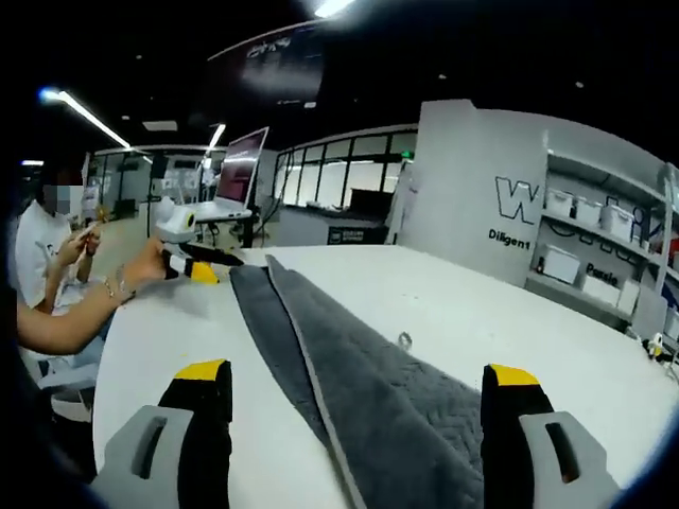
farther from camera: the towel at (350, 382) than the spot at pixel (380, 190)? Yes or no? No
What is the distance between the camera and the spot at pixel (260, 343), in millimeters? 268 mm
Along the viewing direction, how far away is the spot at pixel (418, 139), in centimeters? 259.4 cm
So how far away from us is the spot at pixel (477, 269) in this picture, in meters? 2.399 m
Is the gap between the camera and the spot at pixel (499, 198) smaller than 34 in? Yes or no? No
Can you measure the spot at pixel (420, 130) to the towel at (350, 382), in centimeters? 315.4 cm
